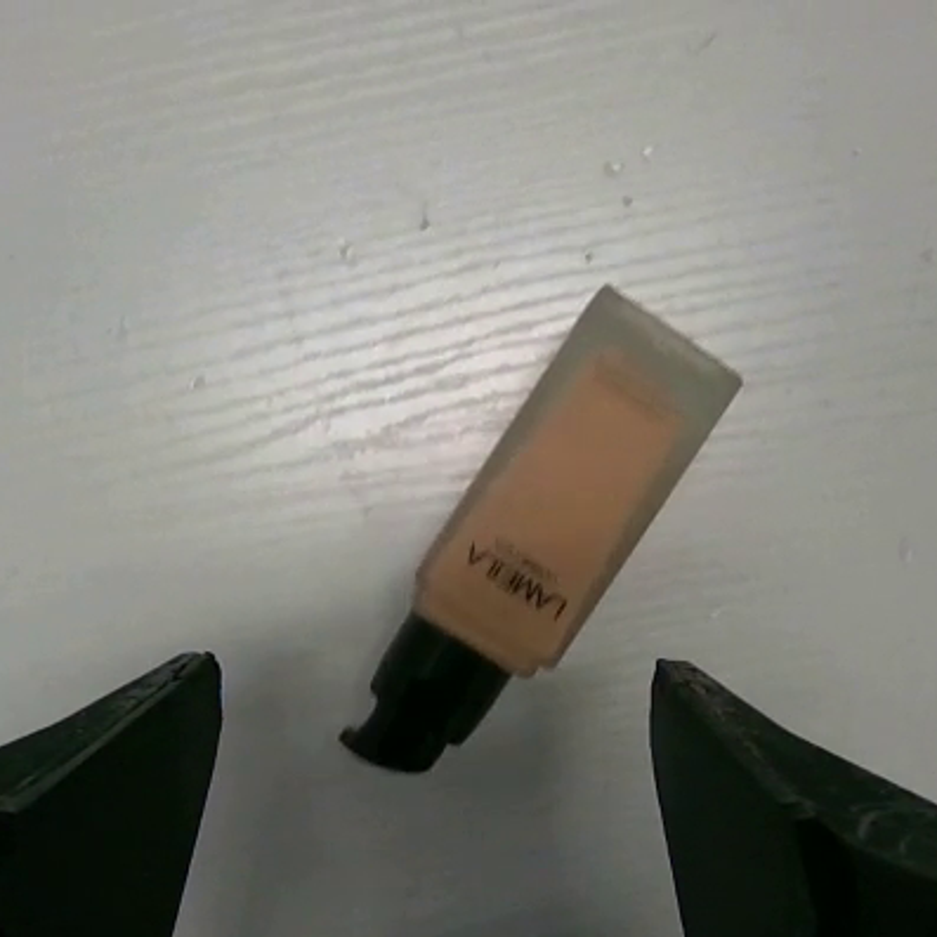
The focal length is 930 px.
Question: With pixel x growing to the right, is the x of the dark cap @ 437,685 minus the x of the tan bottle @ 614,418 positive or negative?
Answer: negative

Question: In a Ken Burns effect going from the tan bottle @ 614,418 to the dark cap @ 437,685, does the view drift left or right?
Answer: left

